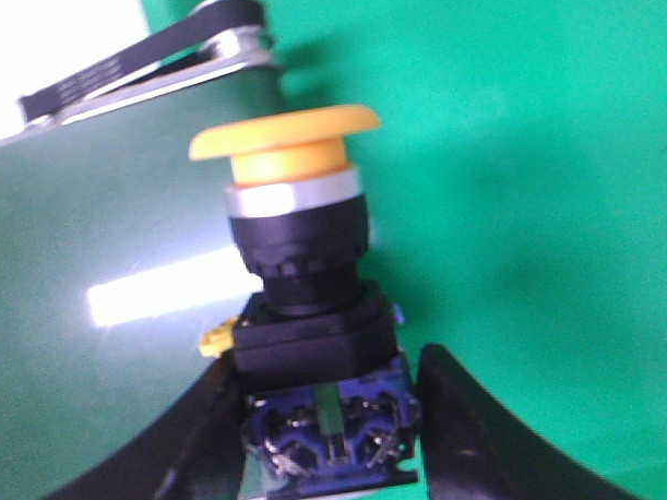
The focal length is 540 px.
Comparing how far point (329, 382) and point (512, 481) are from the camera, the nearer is point (512, 481).
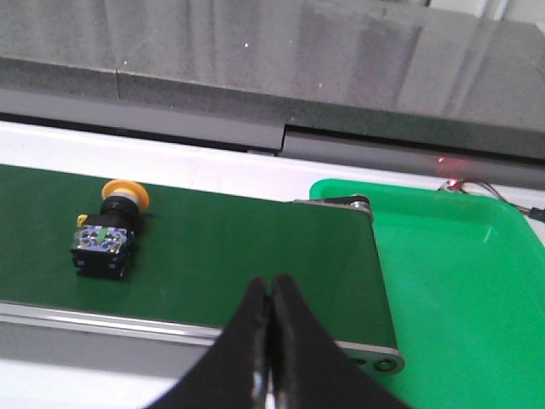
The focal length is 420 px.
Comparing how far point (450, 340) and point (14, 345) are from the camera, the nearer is point (14, 345).
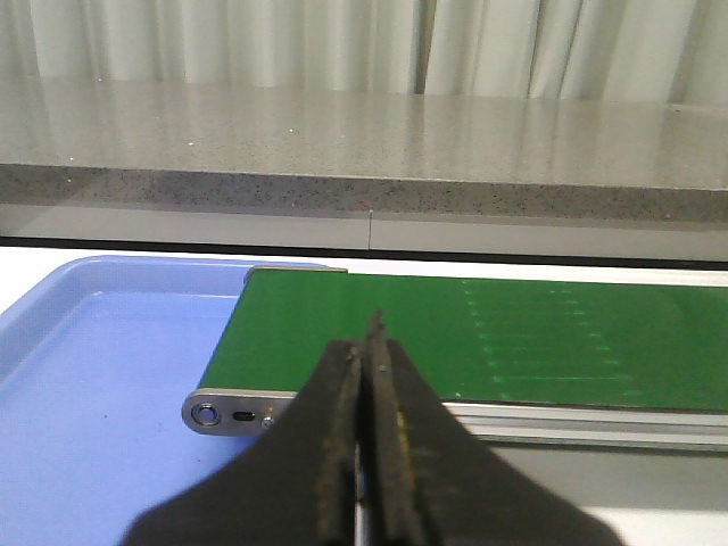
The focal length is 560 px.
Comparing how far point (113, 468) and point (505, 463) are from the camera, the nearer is point (505, 463).
